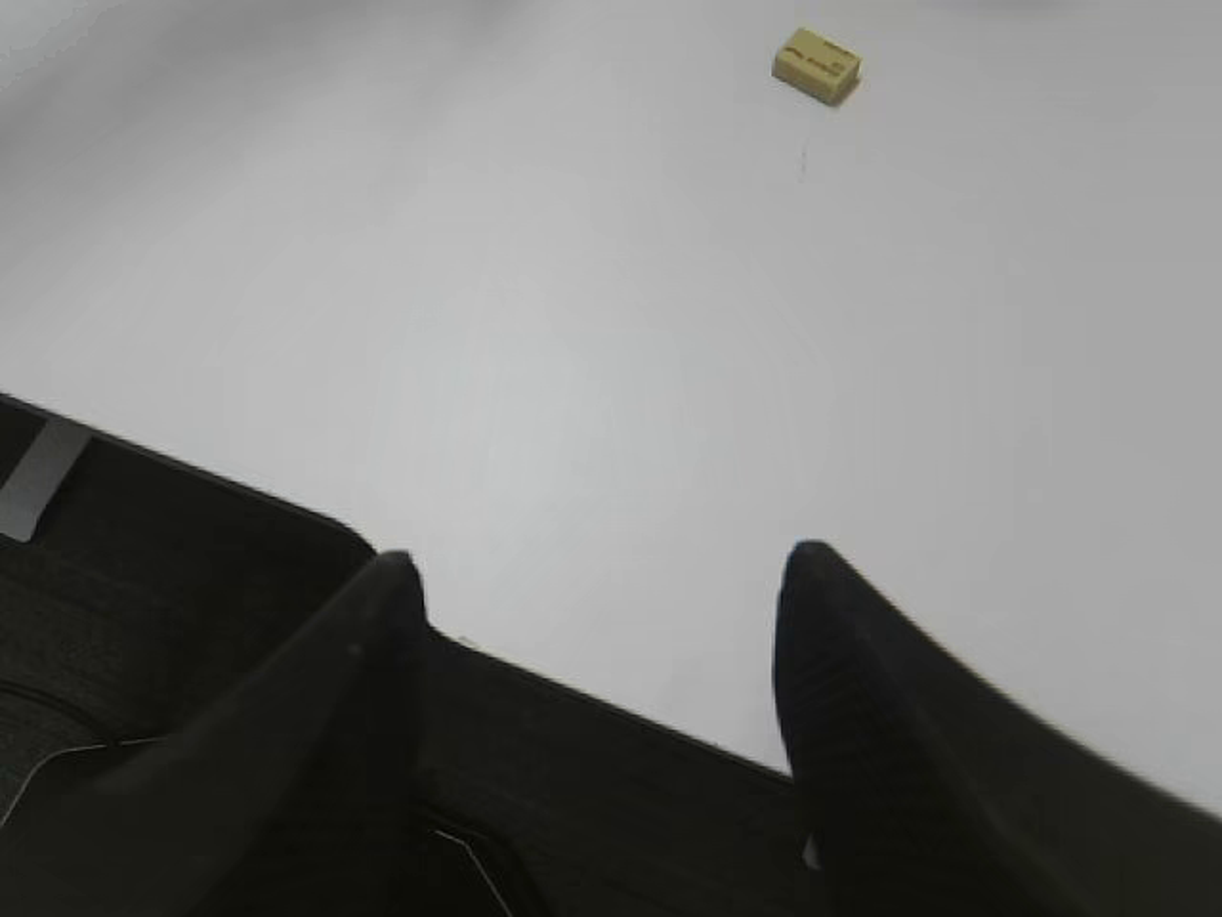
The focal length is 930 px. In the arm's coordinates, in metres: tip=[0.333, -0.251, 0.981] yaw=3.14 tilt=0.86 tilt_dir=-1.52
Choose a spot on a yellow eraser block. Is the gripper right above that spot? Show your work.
Yellow eraser block: at (816, 63)
Where the gripper would land: (651, 822)
Gap right in the picture ≈ 0.083 m
Gap up in the picture ≈ 0.274 m
Picture right, in the arm's axes = (cos(yaw), sin(yaw)) = (cos(3.14), sin(3.14)) = (-1.000, 0.002)
Picture up, in the arm's axes = (-sin(yaw), cos(yaw)) = (-0.002, -1.000)
Move = gap right × picture right + gap up × picture up = 0.083 × (-1.000, 0.002) + 0.274 × (-0.002, -1.000) = (-0.084, -0.274) m
Goal = tip + move = (0.333, -0.251) + (-0.084, -0.274) = (0.249, -0.525) m
Distance to move = √((-0.084)² + (-0.274)²) = 0.287 m
Lined up (within 0.02 m)? 0.287 ≥ 0.02, so no
